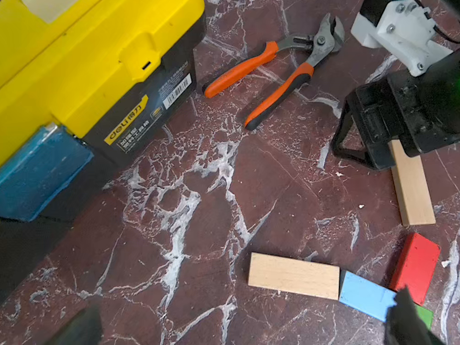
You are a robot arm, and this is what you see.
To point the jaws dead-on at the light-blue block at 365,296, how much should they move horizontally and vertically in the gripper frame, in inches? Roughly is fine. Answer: right 5 inches and down 7 inches
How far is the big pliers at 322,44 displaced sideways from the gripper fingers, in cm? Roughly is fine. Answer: right 10 centimeters
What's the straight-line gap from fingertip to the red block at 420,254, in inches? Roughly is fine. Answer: around 12 inches
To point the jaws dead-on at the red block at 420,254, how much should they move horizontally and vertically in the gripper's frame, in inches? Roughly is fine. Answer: right 7 inches and down 6 inches
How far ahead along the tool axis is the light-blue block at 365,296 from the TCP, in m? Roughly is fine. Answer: around 0.15 meters
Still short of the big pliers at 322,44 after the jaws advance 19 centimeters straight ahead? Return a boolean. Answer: true
